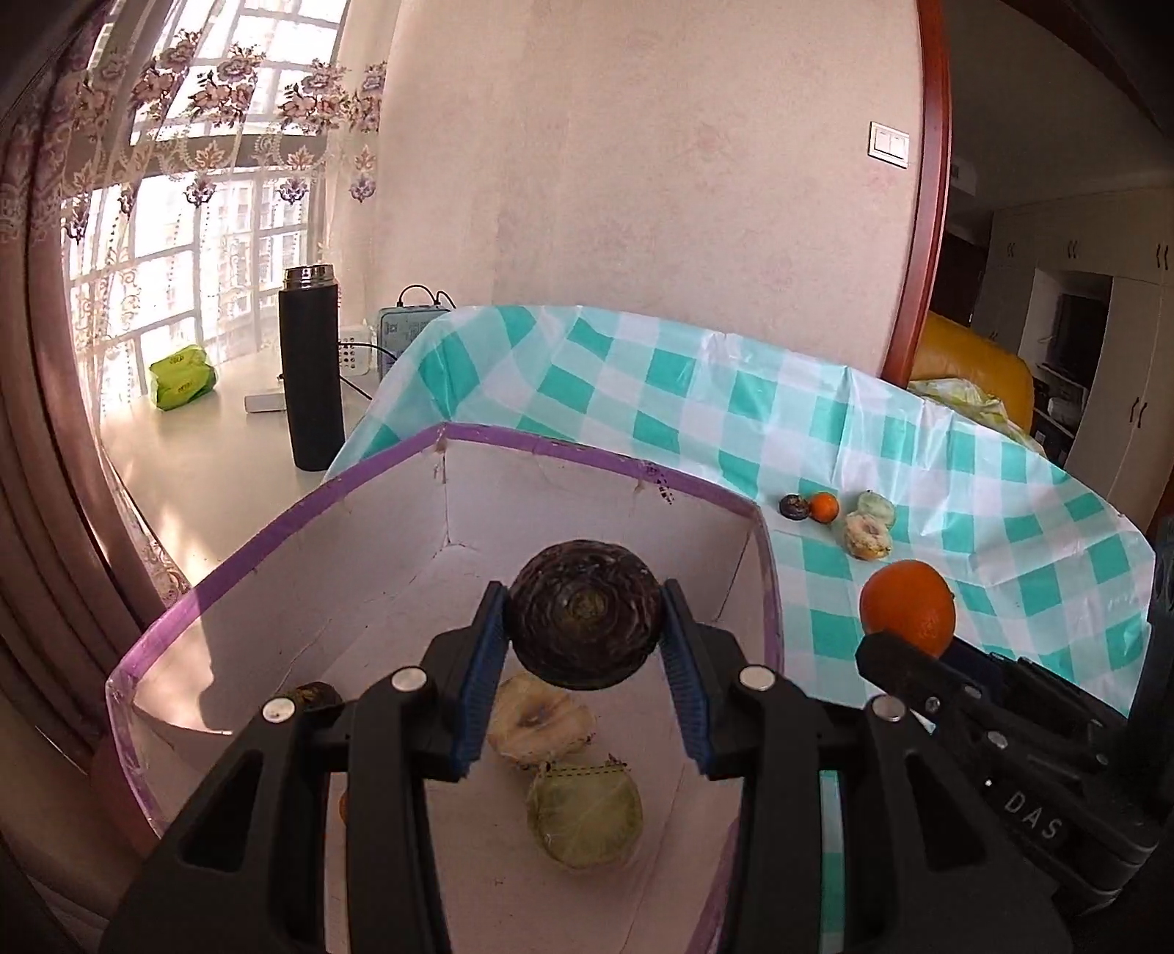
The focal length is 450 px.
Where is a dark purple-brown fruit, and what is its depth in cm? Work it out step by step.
Location: (585, 613)
Edges: (570, 690), (598, 541)
Size in pixels = sqrt((598 - 570)^2 + (690 - 541)^2) = 152 px
Physical size ≈ 3.9 cm
Depth = focal length * physical size / size in pixels = 450 * 3.9 / 152 = 11.5 cm
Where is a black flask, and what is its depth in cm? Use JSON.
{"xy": [310, 368], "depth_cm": 38.1}
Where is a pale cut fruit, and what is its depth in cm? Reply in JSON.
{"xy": [540, 723], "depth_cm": 21.5}
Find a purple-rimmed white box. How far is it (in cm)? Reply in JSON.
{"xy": [243, 558], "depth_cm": 18.5}
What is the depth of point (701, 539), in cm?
30.9
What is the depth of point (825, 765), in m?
0.060
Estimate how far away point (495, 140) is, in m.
0.663
